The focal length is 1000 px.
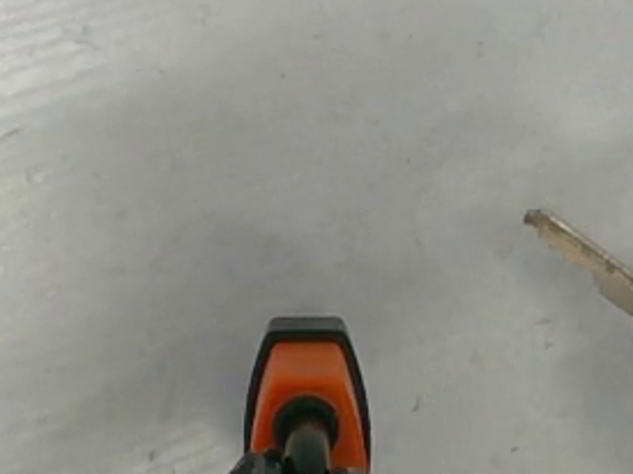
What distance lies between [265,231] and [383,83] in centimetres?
4.2

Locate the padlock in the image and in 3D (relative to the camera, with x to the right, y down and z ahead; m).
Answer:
(307, 394), at (-0.001, 0.026, 0.162)

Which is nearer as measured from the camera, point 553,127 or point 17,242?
point 17,242

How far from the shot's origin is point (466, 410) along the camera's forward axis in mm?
241

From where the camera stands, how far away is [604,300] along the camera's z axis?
0.246 metres

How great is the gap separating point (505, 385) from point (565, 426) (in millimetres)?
21

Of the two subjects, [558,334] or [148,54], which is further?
[558,334]

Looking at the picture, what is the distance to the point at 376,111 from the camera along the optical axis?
0.229 meters

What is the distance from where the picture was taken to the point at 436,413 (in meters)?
0.239

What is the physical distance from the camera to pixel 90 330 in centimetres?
21.9

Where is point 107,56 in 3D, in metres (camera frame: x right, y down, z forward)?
(-0.043, -0.037, 0.215)

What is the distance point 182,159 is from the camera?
220 millimetres

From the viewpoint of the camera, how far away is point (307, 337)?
0.616 ft

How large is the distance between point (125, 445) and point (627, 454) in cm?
12.8

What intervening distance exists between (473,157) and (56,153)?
0.093 m

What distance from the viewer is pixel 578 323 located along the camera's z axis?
245mm

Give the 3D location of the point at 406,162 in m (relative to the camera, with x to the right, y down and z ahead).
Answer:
(0.021, -0.016, 0.232)
